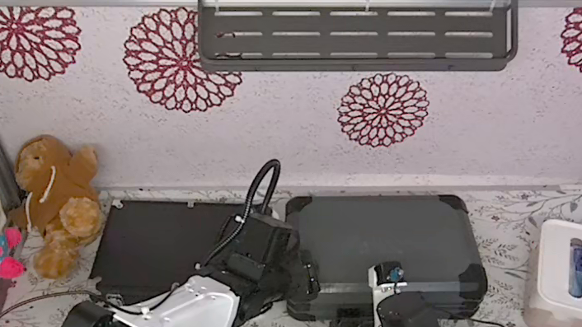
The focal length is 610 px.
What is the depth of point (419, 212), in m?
1.077
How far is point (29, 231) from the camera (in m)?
1.166
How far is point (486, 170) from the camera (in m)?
1.266
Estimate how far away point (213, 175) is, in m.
1.254
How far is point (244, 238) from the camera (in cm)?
78.8
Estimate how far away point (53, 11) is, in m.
0.990
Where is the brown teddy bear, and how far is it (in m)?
(61, 211), 1.006 m
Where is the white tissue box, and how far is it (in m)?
(575, 289), 1.002 m
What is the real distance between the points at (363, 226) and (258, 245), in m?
0.326
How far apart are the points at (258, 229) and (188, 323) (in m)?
0.198
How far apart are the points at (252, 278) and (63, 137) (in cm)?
60.3
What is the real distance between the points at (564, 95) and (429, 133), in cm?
24.5
